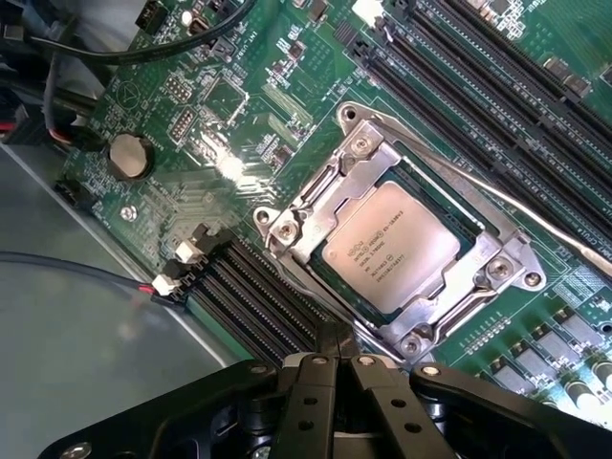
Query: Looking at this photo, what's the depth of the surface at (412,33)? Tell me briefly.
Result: Its depth is about 13 cm.
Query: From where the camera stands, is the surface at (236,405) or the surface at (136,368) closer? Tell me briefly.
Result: The surface at (236,405) is closer to the camera.
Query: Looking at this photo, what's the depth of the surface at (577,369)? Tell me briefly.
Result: 14 cm or so.
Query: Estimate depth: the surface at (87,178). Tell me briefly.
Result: 19 cm or so.
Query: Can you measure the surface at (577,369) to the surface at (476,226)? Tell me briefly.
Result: Close to 7 cm.
